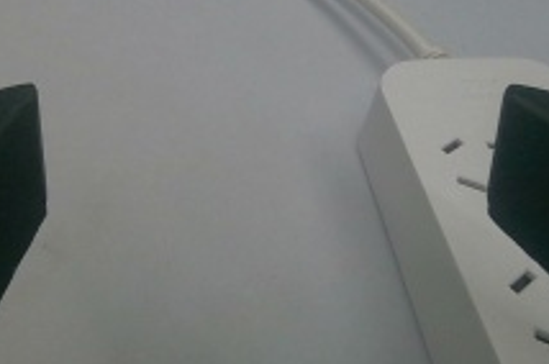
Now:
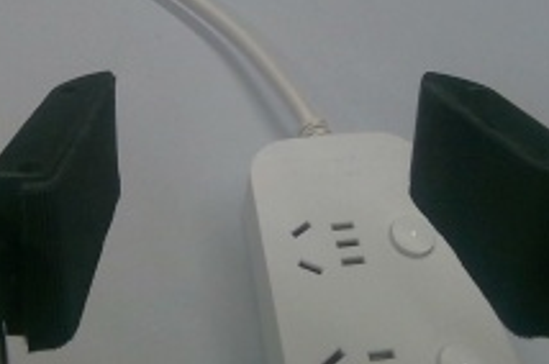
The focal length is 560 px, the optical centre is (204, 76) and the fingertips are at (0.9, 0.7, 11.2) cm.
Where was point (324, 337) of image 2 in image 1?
[506, 258]
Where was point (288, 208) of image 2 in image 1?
[433, 125]
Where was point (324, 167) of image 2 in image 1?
[465, 87]
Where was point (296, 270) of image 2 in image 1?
[456, 187]
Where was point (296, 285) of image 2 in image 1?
[459, 203]
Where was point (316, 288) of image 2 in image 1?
[484, 206]
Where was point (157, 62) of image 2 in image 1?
[242, 4]
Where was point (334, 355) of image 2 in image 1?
[523, 276]
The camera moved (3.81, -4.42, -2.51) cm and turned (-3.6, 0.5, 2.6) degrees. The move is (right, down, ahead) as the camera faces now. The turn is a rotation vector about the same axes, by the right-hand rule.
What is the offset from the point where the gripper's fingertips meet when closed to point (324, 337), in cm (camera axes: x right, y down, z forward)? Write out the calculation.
In image 1: (506, 258)
Lens distortion: small
Without the rotation = (506, 258) rotated by (3.6, -0.5, -2.6) degrees = (502, 206)
Shift in x = 502 − 324 = 178 px
Pixels from centre = 502 − 204 = 298 px
Depth = (focal length × move right − pixels from centre × move ahead) / shift = (560 × 3.81 − 298 × (-2.51)) / 178 = (2133.6 − (-747.98)) / 178 = 2881.58 / 178 = 16.2 cm
Right of the camera = (x − centre x) × depth / focal length = (324 − 204) × 16.2 / 560 = 3.5 cm
Down from the camera = (y − centre y) × depth / focal length = (337 − 76) × 16.2 / 560 = 7.6 cm
Offset = (right, down, depth) − fingertips = (3.5, 7.6, 16.2) − (0.9, 0.7, 11.2) = (2.6, 6.9, 5.0) cm
Between the fingers? no
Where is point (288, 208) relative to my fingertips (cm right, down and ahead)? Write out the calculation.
In image 1: (433, 125)
Lens distortion: small
Without the rotation = (433, 125) rotated by (3.6, -0.5, -2.6) degrees = (428, 79)
Shift in x = 428 − 288 = 140 px
Pixels from centre = 428 − 204 = 224 px
Depth = (focal length × move right − pixels from centre × move ahead) / shift = (560 × 3.81 − 224 × (-2.51)) / 140 = (2133.6 − (-562.24)) / 140 = 2695.84 / 140 = 19.3 cm
Right of the camera = (x − centre x) × depth / focal length = (288 − 204) × 19.3 / 560 = 2.9 cm
Down from the camera = (y − centre y) × depth / focal length = (208 − 76) × 19.3 / 560 = 4.5 cm
Offset = (right, down, depth) − fingertips = (2.9, 4.5, 19.3) − (0.9, 0.7, 11.2) = (2.0, 3.8, 8.1) cm
Between the fingers? no
